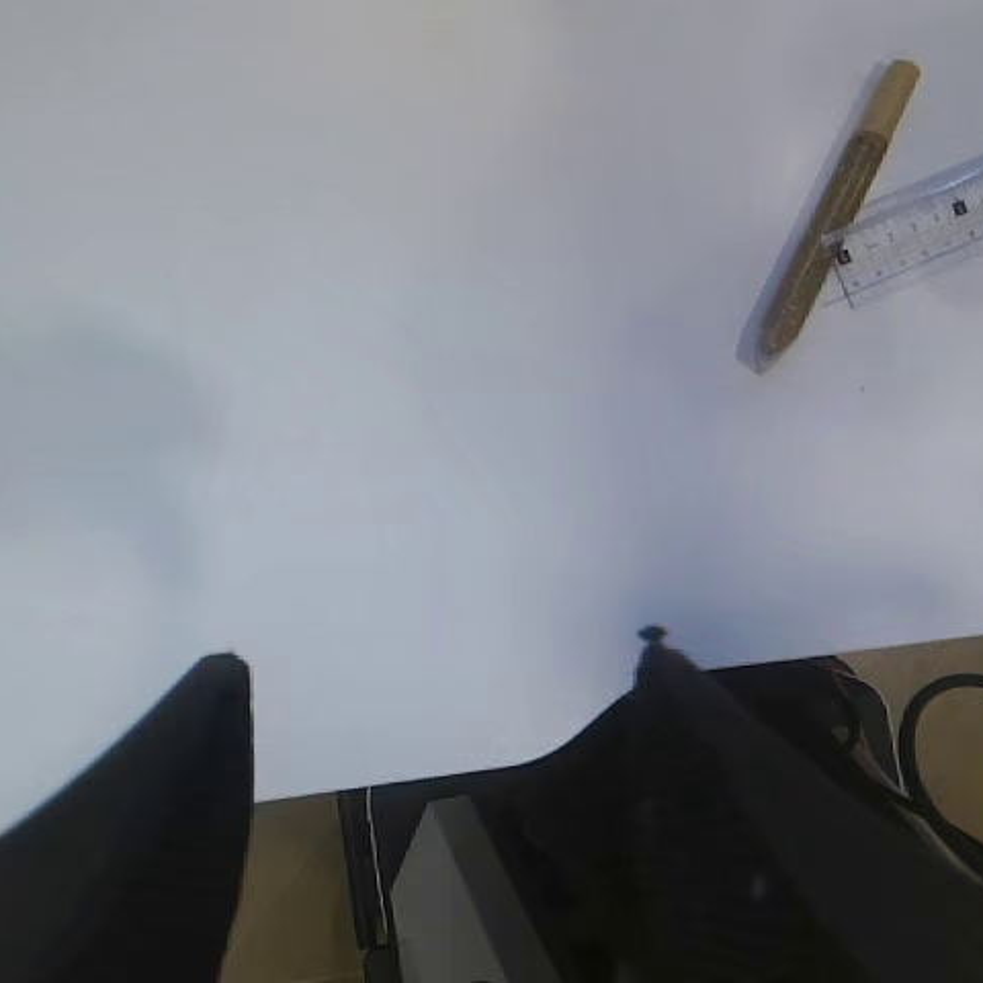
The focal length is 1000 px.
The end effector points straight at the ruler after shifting 203 millimetres right and 20 millimetres up.
